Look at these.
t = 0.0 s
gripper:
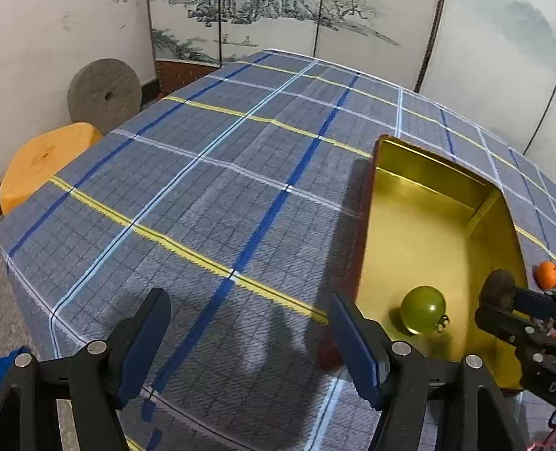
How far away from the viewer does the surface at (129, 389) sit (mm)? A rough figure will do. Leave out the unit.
61
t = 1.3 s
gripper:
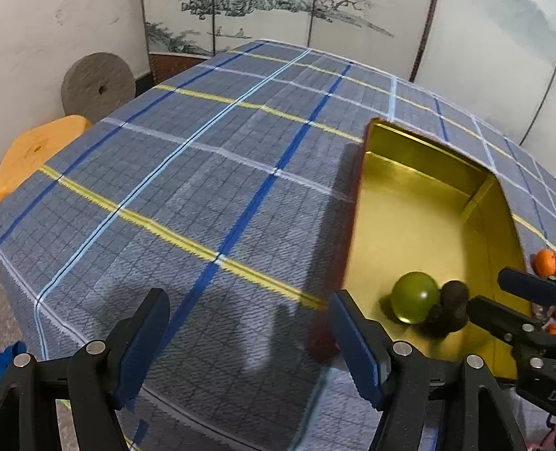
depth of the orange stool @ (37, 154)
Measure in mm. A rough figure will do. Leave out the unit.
462
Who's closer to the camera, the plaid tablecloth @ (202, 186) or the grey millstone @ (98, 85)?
plaid tablecloth
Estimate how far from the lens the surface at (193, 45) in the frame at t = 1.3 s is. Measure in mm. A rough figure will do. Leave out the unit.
1194
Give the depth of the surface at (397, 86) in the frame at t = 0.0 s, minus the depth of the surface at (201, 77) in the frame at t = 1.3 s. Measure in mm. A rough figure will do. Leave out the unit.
139
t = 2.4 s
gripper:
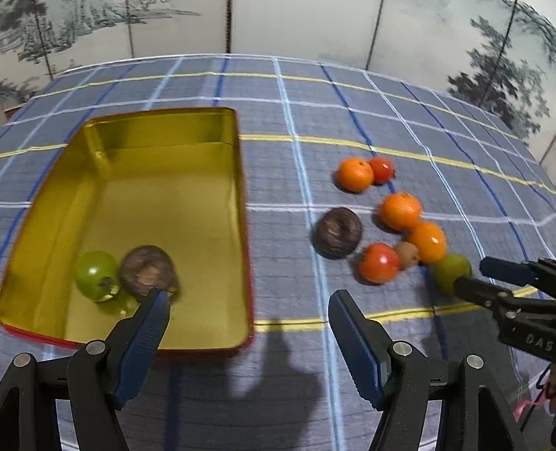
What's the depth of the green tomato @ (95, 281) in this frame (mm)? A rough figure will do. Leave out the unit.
151
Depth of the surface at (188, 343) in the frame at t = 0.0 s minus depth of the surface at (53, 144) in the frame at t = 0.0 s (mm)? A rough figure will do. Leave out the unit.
-359
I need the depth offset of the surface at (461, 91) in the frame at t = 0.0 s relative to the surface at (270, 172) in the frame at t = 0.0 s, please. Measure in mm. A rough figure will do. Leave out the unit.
418
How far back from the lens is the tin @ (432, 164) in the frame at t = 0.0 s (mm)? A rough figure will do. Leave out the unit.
274
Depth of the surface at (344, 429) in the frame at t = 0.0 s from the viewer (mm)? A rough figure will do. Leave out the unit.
140
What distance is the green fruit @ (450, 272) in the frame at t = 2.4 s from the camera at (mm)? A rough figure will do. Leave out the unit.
199
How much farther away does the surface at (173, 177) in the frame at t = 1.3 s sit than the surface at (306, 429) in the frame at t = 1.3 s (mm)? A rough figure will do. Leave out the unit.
113
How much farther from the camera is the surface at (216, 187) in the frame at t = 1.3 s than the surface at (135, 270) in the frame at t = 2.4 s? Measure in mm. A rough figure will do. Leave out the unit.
79
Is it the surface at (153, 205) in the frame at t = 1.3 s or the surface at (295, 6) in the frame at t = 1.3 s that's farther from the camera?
surface at (295, 6) in the frame at t = 1.3 s
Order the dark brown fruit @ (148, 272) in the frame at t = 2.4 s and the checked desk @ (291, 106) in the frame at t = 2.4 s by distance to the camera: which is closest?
dark brown fruit
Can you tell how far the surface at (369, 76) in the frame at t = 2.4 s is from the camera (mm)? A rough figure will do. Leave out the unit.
543
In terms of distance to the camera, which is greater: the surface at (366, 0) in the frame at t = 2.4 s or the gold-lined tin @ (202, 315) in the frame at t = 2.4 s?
surface at (366, 0) in the frame at t = 2.4 s
